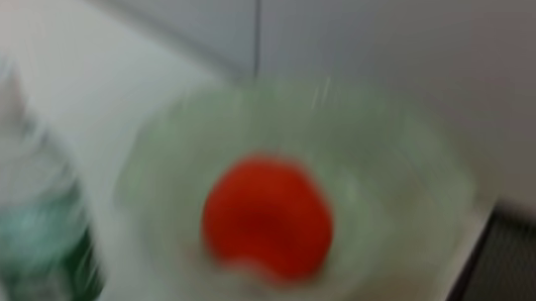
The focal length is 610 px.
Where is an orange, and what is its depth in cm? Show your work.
Position in the image: (265, 214)
Opposite edges: (209, 193), (331, 242)
Size in the image = √((331 - 209)² + (242 - 193)²) = 131 px
Physical size ≈ 7.9 cm
Depth = focal length × physical size / size in the image = 610 × 7.9 / 131 = 36.8 cm
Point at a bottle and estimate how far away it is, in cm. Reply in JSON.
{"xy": [26, 240], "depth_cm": 28.7}
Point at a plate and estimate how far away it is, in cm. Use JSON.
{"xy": [395, 160], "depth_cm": 42.1}
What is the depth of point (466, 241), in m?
0.417
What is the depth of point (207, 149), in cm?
45.2
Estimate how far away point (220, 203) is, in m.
0.364
